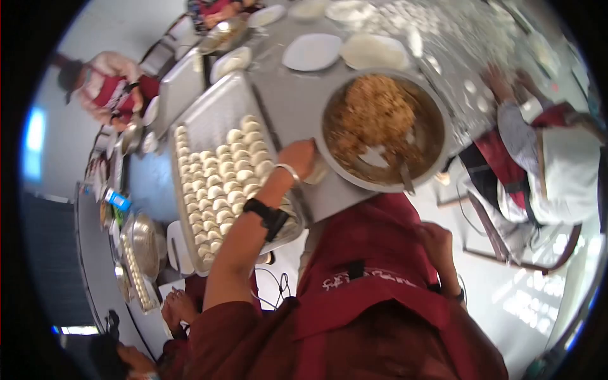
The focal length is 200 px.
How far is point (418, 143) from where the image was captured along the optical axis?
1.330 feet

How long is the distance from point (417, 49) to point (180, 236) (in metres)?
0.928

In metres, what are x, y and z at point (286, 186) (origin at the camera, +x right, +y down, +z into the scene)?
(-0.056, -0.007, 0.345)

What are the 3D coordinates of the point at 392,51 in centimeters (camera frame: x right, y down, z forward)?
(21.9, -40.9, 44.0)

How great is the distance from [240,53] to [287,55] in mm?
224

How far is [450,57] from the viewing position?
0.421m

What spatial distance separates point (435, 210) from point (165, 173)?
1370 mm

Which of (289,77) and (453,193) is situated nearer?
(289,77)

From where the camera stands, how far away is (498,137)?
39.6cm

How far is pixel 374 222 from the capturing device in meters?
0.491

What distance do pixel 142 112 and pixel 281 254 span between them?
1301mm

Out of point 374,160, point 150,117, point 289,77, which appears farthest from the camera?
point 150,117

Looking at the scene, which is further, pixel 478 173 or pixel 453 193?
pixel 453 193

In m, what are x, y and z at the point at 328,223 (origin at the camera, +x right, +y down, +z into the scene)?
(0.029, 0.093, 0.534)

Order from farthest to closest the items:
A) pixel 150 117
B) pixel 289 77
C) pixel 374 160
pixel 150 117 → pixel 289 77 → pixel 374 160

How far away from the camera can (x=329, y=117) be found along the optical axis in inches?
16.22

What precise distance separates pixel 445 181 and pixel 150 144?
1495 mm

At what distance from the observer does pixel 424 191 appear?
99.7 cm

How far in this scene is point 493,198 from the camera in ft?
1.423

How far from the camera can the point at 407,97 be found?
1.315ft

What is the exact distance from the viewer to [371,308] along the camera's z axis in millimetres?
181

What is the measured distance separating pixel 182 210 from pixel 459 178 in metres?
0.981
